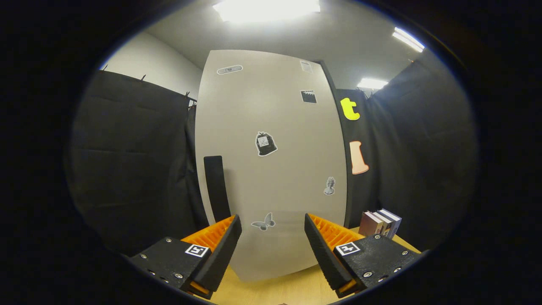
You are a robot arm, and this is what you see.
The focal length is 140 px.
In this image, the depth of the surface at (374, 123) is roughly 37.8 inches.
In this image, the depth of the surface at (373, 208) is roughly 34.5 inches.
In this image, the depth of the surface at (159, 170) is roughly 28.9 inches.
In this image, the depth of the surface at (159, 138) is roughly 30.5 inches.
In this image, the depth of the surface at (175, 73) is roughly 40.7 inches.
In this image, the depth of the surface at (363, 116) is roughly 40.3 inches.
